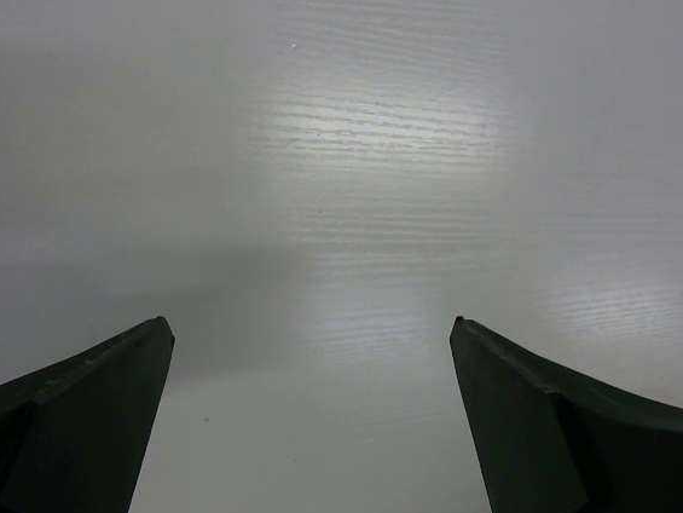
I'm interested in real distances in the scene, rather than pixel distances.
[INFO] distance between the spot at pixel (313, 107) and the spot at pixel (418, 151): 2.2 in
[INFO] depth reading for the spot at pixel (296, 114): 8.3 in
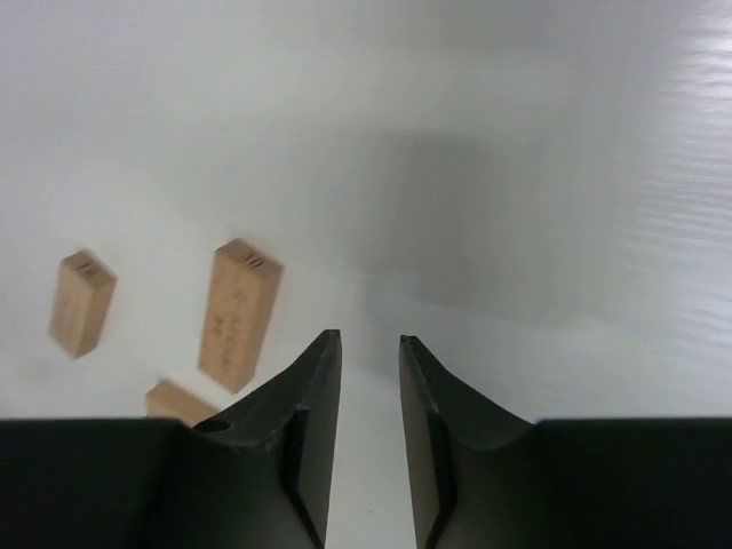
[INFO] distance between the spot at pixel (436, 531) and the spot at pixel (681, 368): 4.2 in
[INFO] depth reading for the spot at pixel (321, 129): 6.0 in
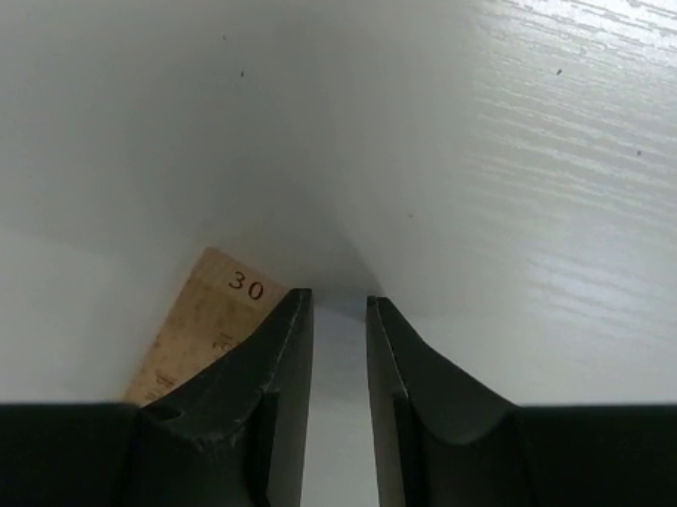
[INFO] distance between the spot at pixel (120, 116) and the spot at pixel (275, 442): 3.4 in
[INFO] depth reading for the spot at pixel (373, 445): 6.9 in
